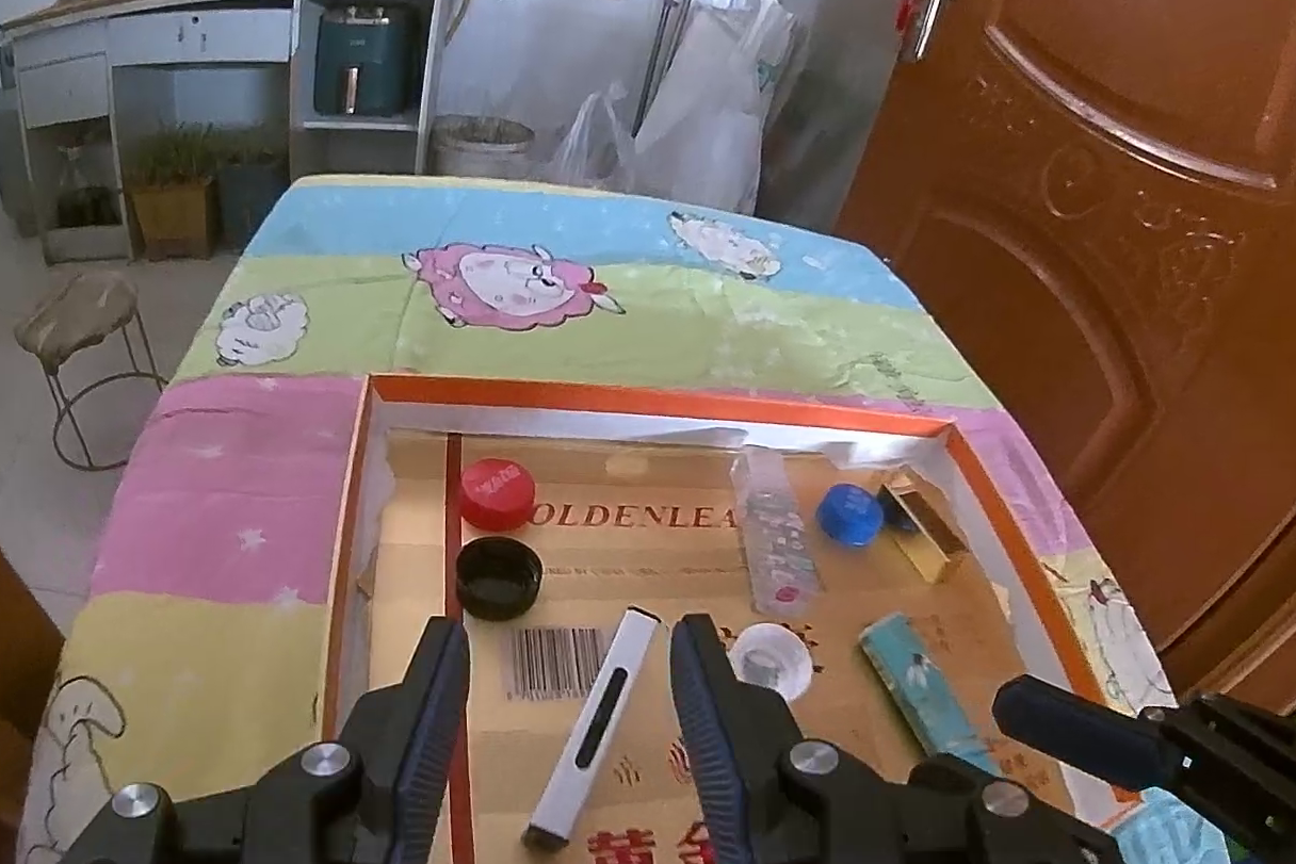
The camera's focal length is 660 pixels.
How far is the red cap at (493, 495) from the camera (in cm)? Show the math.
Physical size ≈ 2.9 cm
Opposite edges: (458, 495), (535, 495)
Apparent size = 535 - 458 = 77 px
Depth = focal length · physical size / apparent size = 660 · 2.9 / 77 = 24.9 cm
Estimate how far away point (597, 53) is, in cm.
164.4
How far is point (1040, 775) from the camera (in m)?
0.204
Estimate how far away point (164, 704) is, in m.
0.171
